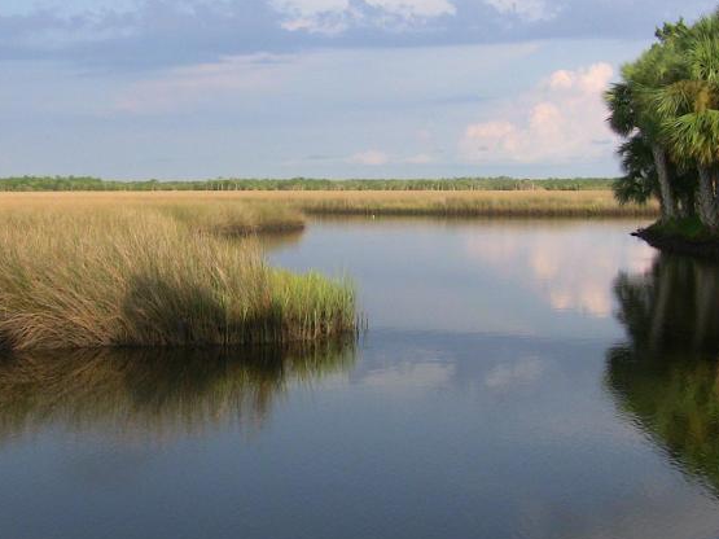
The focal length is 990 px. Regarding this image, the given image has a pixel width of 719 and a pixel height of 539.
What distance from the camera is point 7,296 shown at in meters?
13.1

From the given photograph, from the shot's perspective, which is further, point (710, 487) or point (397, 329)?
point (397, 329)

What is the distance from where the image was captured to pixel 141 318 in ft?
43.2

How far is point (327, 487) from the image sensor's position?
7733mm

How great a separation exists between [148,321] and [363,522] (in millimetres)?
6940

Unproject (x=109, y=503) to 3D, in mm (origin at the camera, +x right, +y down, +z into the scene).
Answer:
(-1875, 1753, 7390)

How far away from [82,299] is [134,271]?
30.4 inches

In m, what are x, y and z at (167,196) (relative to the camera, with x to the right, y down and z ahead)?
(-13.52, -5.16, 69.53)

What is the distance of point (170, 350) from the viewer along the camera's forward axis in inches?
514

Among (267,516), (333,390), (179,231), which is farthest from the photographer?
(179,231)

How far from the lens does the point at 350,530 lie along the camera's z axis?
679 cm

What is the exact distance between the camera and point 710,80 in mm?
26652

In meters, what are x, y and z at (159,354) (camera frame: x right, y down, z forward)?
(-2.60, 1.10, 12.84)

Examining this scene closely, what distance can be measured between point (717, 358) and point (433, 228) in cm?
3442

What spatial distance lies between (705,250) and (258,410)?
23710 millimetres

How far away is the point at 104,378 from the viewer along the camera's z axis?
11.5 metres

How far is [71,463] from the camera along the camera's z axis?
8385 mm

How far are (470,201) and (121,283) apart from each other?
5540 cm

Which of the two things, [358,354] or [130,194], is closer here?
[358,354]

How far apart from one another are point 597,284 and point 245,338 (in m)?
11.4

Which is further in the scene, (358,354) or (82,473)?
(358,354)

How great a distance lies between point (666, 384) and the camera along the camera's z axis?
1126 cm

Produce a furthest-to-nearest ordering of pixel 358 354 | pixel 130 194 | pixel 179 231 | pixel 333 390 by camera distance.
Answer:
pixel 130 194, pixel 179 231, pixel 358 354, pixel 333 390
